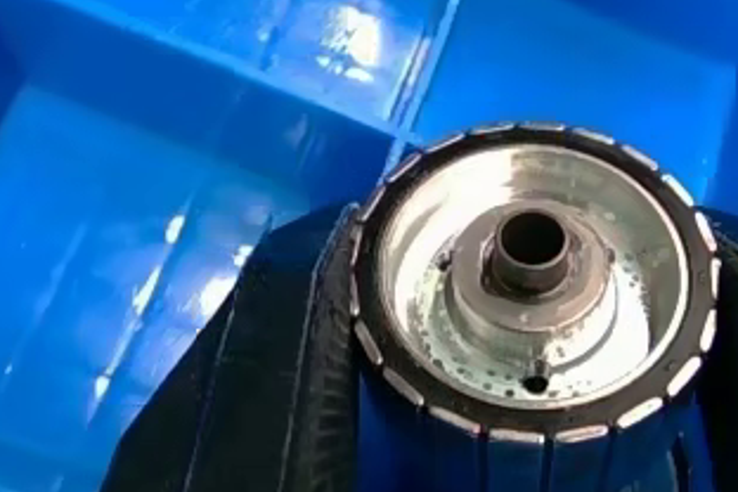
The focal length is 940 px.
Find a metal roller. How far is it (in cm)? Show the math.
Pixel: (535, 268)
Edges: (355, 320), (715, 320)
Size in pixels = 715 - 355 = 360 px
Physical size ≈ 3.1 cm
Distance = focal length × physical size / size in pixels = 940 × 3.1 / 360 = 8.1 cm
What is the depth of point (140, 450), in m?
0.07
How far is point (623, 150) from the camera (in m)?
0.09
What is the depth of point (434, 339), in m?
0.08
